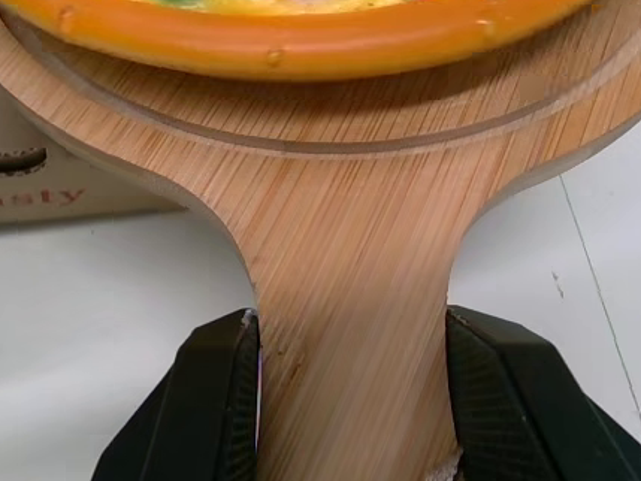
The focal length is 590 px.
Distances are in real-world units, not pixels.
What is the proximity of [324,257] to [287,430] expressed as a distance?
30 mm

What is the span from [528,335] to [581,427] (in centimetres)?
1.7

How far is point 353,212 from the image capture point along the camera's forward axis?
0.346ft

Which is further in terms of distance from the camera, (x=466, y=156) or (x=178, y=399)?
(x=466, y=156)

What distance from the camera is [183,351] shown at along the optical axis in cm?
7.6

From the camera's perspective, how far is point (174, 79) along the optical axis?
11.2 centimetres

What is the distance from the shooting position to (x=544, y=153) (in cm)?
11.4

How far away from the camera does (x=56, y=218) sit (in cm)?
19.5

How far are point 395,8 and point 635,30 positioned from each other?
0.058m

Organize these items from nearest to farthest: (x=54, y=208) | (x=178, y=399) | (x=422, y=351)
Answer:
1. (x=178, y=399)
2. (x=422, y=351)
3. (x=54, y=208)

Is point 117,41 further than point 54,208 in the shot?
No

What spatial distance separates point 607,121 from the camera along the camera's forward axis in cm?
11.8

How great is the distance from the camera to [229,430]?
0.066 meters

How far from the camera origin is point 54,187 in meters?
0.173

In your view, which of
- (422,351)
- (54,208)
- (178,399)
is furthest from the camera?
(54,208)

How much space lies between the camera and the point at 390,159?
0.110 metres

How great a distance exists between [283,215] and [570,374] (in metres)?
0.055

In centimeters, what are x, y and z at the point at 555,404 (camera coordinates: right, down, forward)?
(2.7, 1.9, 6.6)

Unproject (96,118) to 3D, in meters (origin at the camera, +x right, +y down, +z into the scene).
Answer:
(-0.044, -0.024, 0.115)

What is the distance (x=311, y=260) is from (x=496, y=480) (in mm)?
47

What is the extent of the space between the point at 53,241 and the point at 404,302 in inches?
5.53

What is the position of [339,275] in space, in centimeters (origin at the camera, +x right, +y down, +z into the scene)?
(0.3, 0.6, 10.0)

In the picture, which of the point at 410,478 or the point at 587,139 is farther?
the point at 587,139
